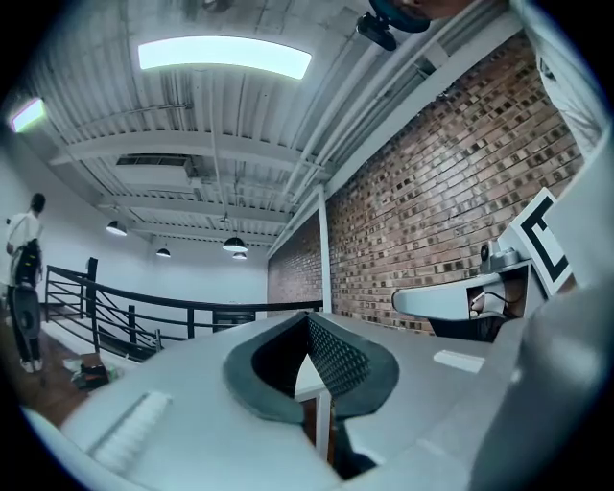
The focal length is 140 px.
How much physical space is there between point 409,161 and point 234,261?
20.459 feet

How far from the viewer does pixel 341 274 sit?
1642 millimetres

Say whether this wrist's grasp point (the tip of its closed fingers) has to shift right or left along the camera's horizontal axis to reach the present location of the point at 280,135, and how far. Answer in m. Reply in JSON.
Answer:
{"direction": "left", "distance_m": 0.357}

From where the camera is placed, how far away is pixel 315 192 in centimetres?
209.1

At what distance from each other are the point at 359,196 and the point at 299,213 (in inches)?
57.52

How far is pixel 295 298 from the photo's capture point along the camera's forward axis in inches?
117.70

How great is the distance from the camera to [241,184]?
223.5cm

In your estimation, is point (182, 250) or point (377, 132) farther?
point (182, 250)

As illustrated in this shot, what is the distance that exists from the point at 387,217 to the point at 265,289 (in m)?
5.750

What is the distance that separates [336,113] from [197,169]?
2.289 m

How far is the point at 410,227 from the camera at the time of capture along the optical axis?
923mm

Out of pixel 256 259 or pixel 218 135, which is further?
pixel 256 259

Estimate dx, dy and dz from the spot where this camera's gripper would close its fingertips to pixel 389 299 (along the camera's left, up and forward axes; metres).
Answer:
(-0.652, -0.401, 0.904)

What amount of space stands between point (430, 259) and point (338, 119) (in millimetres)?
1805

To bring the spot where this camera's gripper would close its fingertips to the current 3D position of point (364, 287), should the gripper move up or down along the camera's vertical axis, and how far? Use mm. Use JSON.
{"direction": "down", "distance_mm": 371}

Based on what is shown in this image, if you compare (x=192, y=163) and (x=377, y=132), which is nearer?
(x=377, y=132)

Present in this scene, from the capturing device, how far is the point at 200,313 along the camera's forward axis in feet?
16.009

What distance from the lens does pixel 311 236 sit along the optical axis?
2533 millimetres

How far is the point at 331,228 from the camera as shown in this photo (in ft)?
6.366

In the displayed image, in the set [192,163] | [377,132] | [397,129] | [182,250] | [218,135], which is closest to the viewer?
[397,129]

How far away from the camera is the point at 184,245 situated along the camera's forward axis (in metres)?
4.898

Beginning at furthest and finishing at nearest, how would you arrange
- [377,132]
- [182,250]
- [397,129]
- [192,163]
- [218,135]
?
[182,250] → [192,163] → [218,135] → [377,132] → [397,129]

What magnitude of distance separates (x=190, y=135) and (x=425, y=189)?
256.5cm

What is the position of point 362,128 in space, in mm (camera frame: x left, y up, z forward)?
(-730, 1499, 1551)

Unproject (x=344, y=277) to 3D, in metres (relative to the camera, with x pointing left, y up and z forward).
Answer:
(-0.428, -0.394, 1.569)

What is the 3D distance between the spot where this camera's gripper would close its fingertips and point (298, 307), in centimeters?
168.0

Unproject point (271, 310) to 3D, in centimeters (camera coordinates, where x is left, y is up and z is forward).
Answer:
(39.0, -76.3, 152.1)
